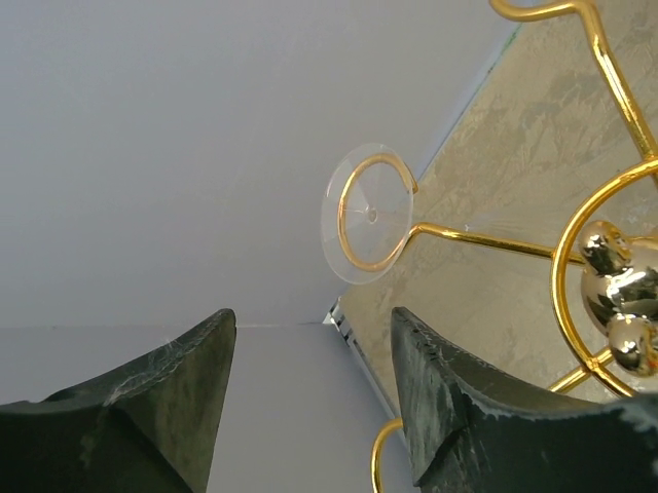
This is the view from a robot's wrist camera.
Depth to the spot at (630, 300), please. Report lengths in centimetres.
Estimated at 7.2 centimetres.
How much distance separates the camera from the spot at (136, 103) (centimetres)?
36.0 centimetres from the camera.
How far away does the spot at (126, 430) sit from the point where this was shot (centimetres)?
7.1 centimetres or so.
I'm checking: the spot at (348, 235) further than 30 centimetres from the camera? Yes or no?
No.
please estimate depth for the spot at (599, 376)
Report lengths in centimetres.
Close to 10.9 centimetres.
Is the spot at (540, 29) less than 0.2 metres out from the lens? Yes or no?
No.
